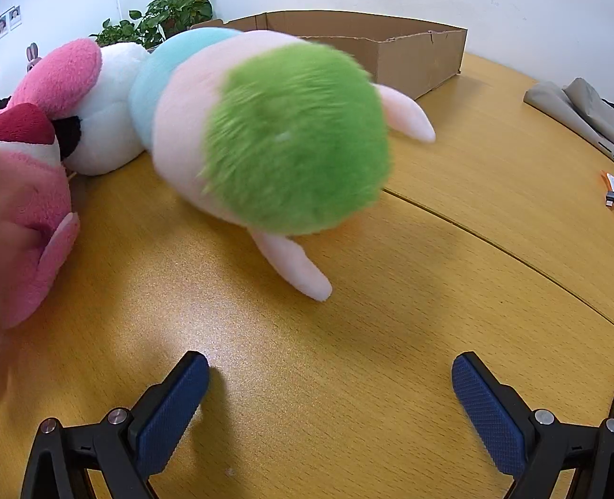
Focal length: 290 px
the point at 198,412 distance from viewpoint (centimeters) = 9.4
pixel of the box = 406,57
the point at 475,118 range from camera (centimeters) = 24.3
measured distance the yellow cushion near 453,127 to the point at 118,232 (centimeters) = not in view
